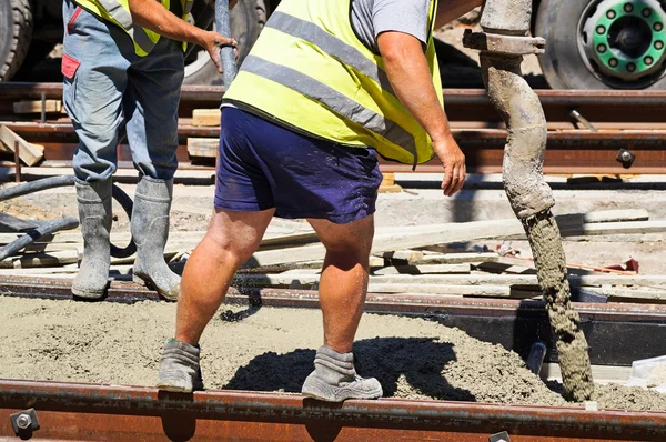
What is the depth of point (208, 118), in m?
16.609
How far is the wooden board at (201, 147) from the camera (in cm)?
1626.6
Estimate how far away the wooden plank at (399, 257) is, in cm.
1278.9
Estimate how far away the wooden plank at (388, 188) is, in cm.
1584.0
